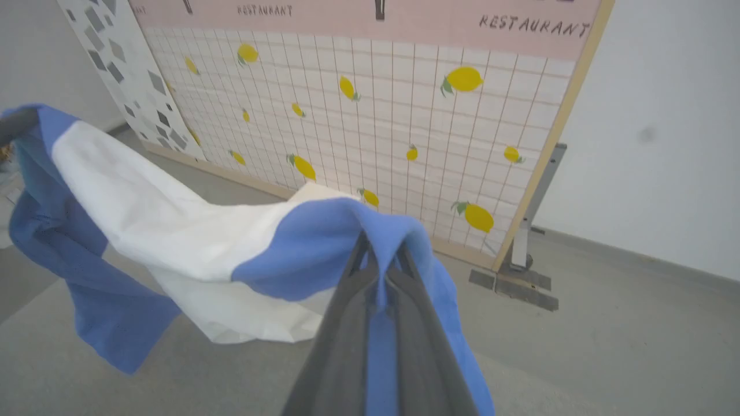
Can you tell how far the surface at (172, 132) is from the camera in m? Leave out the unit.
1.275
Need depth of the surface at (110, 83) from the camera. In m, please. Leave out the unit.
1.248
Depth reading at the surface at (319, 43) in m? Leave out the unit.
0.682
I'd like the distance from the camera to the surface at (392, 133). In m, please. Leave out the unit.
0.753
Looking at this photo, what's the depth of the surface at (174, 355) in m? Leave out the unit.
0.387
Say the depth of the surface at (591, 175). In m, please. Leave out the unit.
0.764
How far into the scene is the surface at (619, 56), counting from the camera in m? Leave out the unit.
0.587
